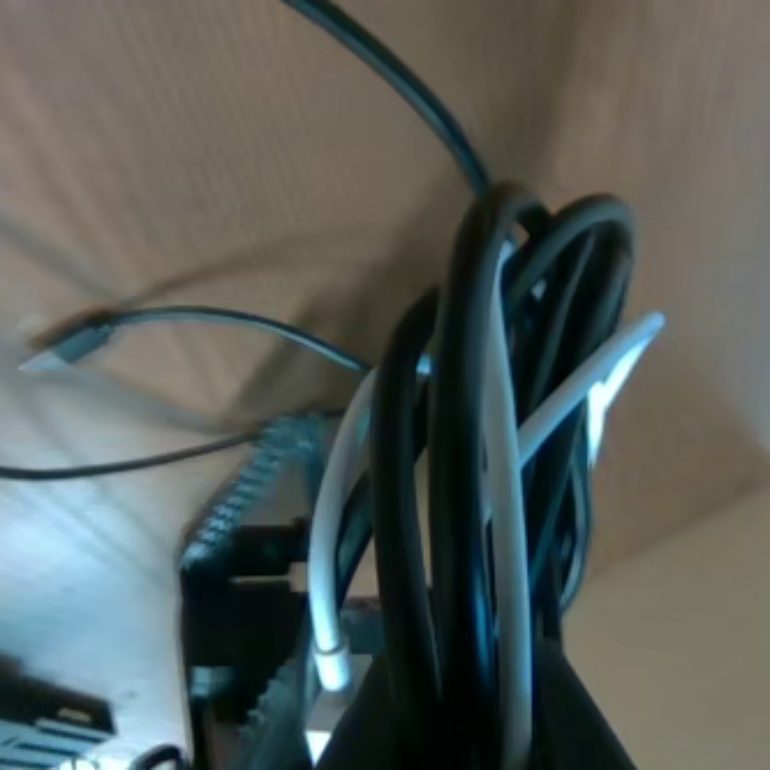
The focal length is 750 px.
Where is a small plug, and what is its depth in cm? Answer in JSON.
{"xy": [75, 338], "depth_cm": 28.3}
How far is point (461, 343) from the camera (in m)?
0.079
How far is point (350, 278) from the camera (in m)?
0.328
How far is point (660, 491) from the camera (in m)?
0.791
